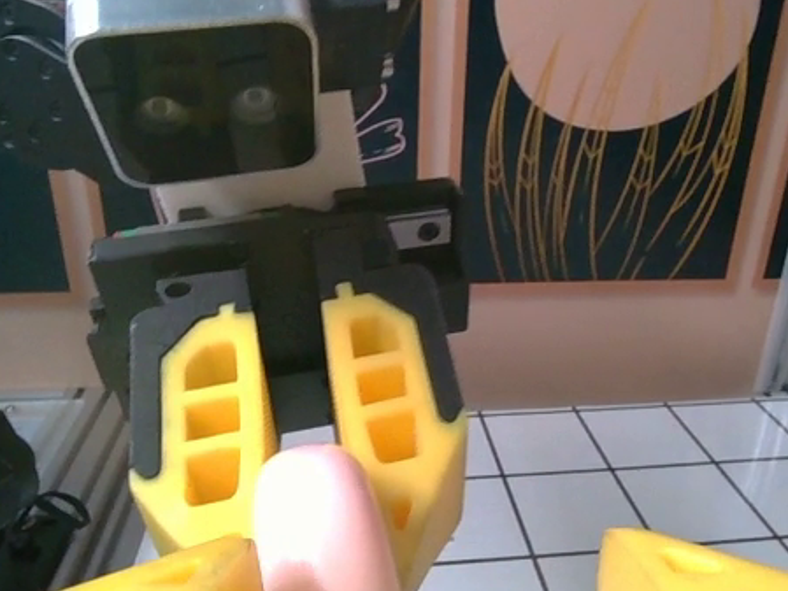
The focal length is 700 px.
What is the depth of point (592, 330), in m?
0.777
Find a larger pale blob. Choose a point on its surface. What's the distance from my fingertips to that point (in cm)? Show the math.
Where the fingertips would meet: pixel (427, 569), depth ≈ 9.3 cm
Larger pale blob: pixel (641, 13), depth ≈ 65.1 cm
Ahead = object depth − fingertip depth = 65.1 − 9.3 = 55.8 cm
Right of the fingertips ≈ 21.5 cm
Down from the fingertips ≈ -31.9 cm
Distance = √(ahead² + right² + down²) = √(55.8² + 21.5² + (-31.9)²) = 67.8 cm
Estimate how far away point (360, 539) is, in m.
0.098
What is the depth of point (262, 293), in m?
0.175
